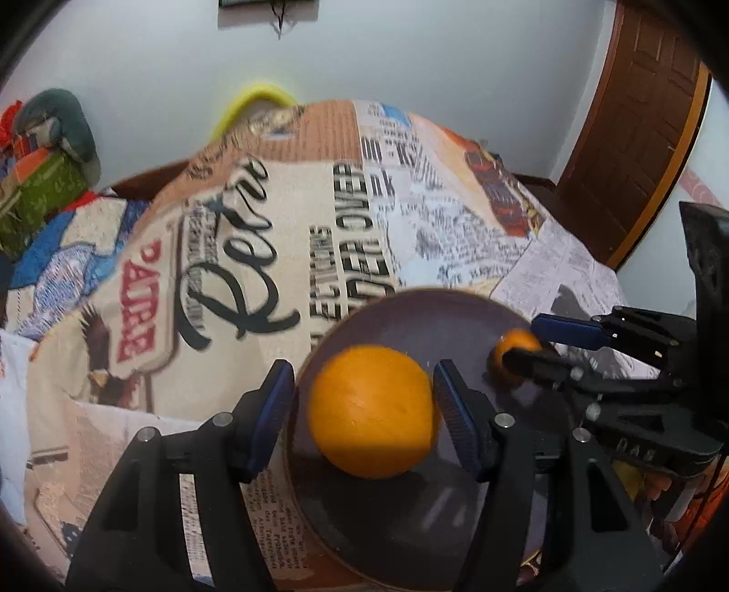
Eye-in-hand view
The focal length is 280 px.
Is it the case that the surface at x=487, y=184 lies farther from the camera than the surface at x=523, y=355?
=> Yes
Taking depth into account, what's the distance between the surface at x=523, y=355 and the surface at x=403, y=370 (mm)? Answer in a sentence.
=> The straight-line distance between the surface at x=523, y=355 and the surface at x=403, y=370 is 73mm.
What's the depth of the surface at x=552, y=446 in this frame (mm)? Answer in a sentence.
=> The scene depth at the surface at x=552, y=446 is 59mm.
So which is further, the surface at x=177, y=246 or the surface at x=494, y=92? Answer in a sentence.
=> Of the surface at x=177, y=246 and the surface at x=494, y=92, the one sitting further away is the surface at x=494, y=92.
